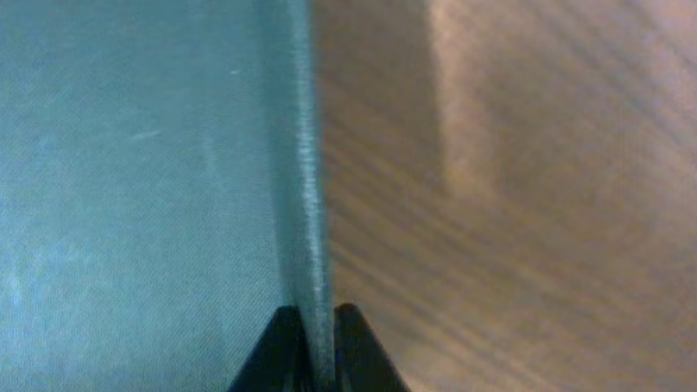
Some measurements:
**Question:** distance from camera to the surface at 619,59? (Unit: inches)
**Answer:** 7 inches.

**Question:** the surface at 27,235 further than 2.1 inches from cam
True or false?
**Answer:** True.

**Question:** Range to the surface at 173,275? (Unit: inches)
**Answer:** 5 inches.

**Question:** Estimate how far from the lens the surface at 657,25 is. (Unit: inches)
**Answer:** 7 inches.

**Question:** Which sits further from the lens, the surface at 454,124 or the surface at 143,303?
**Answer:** The surface at 454,124.

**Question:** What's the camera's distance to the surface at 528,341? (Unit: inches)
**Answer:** 6 inches.

